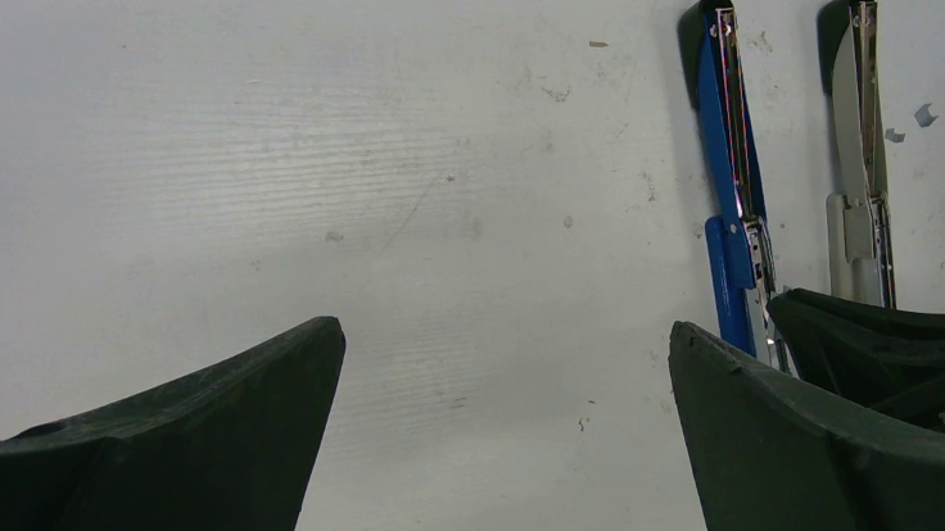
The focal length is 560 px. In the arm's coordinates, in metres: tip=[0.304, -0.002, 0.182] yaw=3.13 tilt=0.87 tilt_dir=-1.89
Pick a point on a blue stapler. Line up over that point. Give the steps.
Blue stapler: at (736, 231)
Going straight down, the gripper lands at: (412, 275)
Error right in the image ~ 0.202 m
Error up in the image ~ 0.026 m
Image right, in the arm's axes = (cos(yaw), sin(yaw)) = (cos(3.13), sin(3.13)) = (-1.000, 0.012)
Image up, in the arm's axes = (-sin(yaw), cos(yaw)) = (-0.012, -1.000)
Move = error right * image right + error up * image up = 0.202 * (-1.000, 0.012) + 0.026 * (-0.012, -1.000) = (-0.202, -0.024) m
New position = tip + move = (0.304, -0.002) + (-0.202, -0.024) = (0.102, -0.026) m
Distance to move = sqrt((-0.202)**2 + (-0.024)**2) = 0.203 m
Lined up before the move (within 0.02 m)? 0.203 >= 0.02, so no
